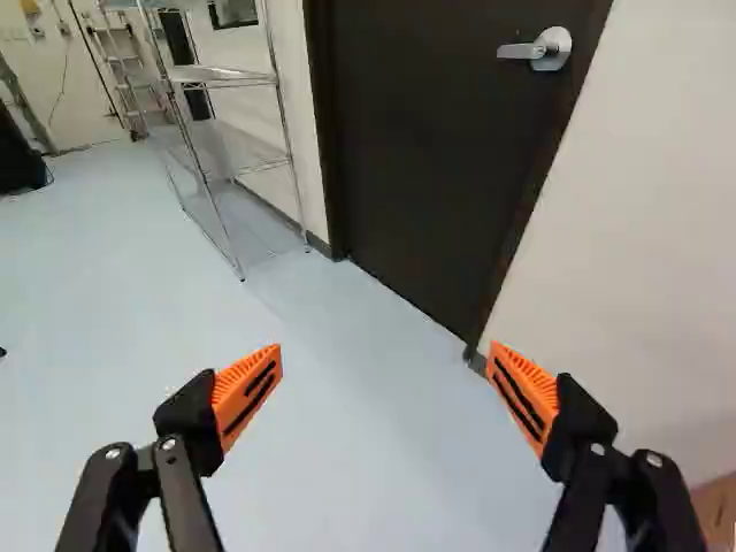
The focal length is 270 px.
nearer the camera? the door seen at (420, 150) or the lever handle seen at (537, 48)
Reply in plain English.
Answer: The lever handle is the nearer one.
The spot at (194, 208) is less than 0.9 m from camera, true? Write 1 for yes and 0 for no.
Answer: 0
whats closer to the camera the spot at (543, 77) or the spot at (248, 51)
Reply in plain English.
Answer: Looks like the spot at (543, 77).
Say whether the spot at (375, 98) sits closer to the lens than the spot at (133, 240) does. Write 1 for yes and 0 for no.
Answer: 1
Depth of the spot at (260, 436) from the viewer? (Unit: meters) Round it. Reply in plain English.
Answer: Its depth is about 0.85 m.
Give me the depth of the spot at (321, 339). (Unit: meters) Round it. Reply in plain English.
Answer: 1.13 m or so.
